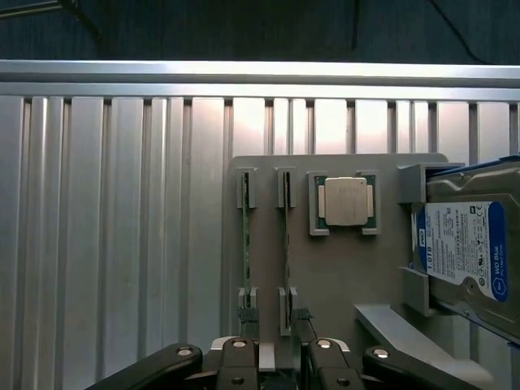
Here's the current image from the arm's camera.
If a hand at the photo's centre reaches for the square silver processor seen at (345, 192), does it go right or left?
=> right
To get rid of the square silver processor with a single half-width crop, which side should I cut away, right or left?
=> right
